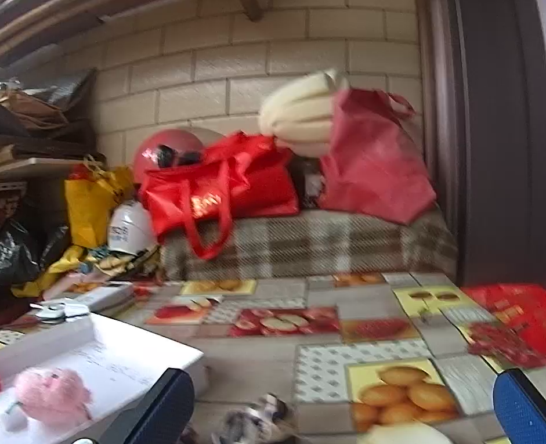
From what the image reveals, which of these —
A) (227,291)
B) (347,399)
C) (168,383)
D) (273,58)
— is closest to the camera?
(168,383)

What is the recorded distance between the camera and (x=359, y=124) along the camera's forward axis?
80.7cm

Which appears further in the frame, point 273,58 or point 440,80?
point 273,58

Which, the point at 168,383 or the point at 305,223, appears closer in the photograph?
the point at 168,383

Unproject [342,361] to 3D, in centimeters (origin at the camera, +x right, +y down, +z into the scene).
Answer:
(7.7, 15.9, 38.2)

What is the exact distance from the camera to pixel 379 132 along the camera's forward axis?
2.677ft

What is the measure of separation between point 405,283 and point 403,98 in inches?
25.80

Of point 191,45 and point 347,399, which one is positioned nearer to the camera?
point 347,399

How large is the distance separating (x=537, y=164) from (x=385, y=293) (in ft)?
1.701

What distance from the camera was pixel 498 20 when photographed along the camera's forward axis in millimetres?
695

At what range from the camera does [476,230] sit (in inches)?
29.43

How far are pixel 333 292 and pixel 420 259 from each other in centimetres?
26.0

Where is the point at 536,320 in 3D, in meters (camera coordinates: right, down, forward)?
(0.525, 0.190, 0.556)

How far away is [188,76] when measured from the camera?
1208 millimetres

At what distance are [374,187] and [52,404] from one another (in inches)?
28.61

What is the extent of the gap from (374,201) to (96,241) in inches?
33.07

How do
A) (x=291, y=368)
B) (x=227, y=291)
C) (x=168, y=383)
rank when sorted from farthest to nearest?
(x=227, y=291), (x=291, y=368), (x=168, y=383)

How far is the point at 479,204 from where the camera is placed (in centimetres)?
74.2

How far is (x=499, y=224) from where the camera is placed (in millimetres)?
736

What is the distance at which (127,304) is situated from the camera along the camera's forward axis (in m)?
0.633

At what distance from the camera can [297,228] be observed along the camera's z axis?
845 mm

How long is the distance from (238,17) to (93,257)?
0.954m

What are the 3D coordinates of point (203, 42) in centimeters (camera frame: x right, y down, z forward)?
(-27.9, -66.1, 119.2)
